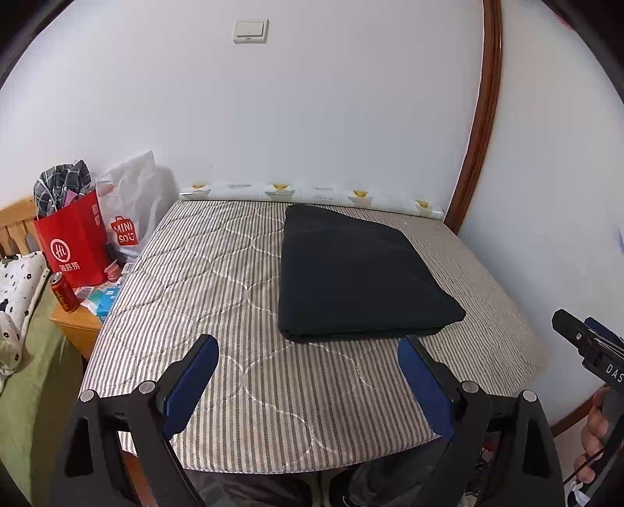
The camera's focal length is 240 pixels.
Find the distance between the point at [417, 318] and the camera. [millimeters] about 326 mm
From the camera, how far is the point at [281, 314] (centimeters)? about 33.0 cm
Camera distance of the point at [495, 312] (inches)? about 16.8 in
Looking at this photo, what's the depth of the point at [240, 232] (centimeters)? about 53.8 cm
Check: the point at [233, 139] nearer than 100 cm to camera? yep
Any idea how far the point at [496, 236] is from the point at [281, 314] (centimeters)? about 78.2 cm
